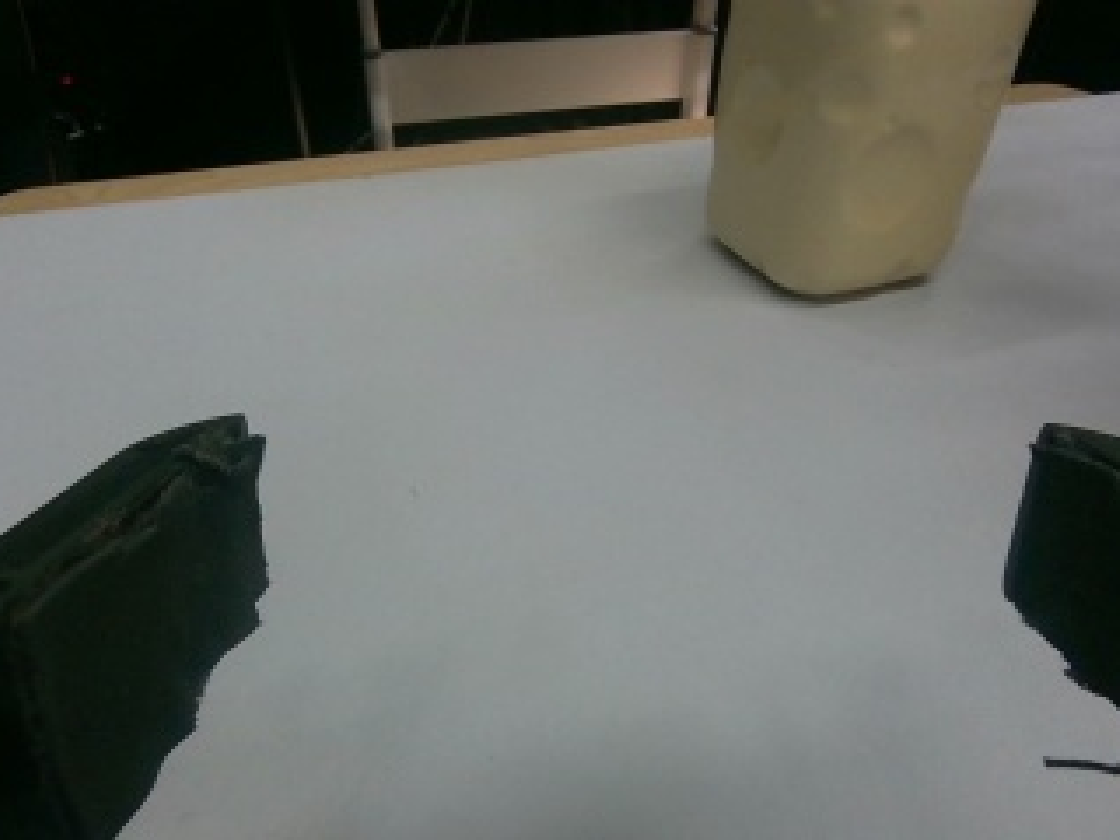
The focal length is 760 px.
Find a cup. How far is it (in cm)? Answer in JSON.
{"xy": [855, 141], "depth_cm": 25.5}
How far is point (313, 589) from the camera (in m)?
0.186
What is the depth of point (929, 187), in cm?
27.6
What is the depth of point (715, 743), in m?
0.156
